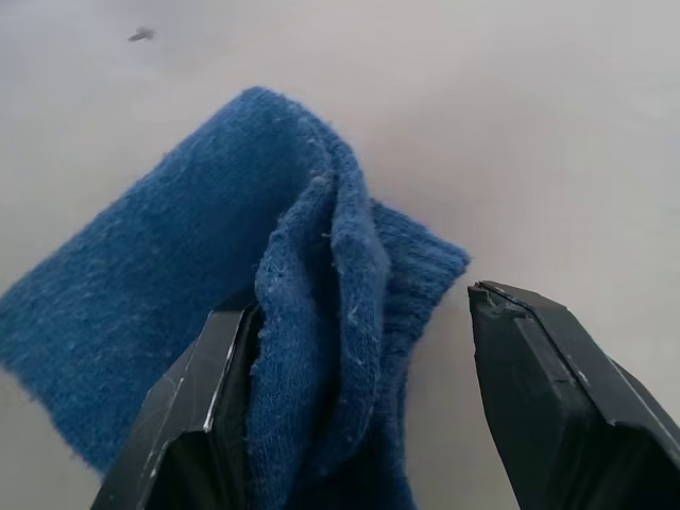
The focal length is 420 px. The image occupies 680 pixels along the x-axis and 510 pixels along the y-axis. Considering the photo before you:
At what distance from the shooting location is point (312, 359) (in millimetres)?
74

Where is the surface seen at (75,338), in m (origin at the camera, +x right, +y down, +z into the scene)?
(-0.057, 0.019, 0.092)

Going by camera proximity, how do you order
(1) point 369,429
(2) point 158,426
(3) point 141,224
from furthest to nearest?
(3) point 141,224, (1) point 369,429, (2) point 158,426

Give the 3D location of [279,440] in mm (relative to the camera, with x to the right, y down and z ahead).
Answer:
(-9, 30, 68)

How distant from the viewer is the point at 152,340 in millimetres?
95

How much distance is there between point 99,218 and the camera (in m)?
0.10

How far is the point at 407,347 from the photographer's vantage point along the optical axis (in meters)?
0.09

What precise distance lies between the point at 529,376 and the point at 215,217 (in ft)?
0.25

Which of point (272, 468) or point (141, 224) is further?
point (141, 224)

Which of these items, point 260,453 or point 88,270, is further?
point 88,270

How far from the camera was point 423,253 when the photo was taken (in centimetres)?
10.0

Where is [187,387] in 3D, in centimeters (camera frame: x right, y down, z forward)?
(-2.2, 2.0, 6.3)

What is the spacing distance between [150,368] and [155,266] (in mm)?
24

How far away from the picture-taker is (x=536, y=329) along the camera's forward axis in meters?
0.07

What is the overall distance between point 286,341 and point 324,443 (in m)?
0.02

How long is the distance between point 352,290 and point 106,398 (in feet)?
0.19

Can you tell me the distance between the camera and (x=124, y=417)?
0.09 metres

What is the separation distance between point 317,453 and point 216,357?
0.03 m

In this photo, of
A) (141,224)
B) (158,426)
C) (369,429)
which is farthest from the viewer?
(141,224)

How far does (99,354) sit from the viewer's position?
9.1 centimetres

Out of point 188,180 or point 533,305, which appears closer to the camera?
point 533,305

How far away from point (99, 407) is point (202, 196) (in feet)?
0.17

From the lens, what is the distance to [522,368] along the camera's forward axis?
0.07 m
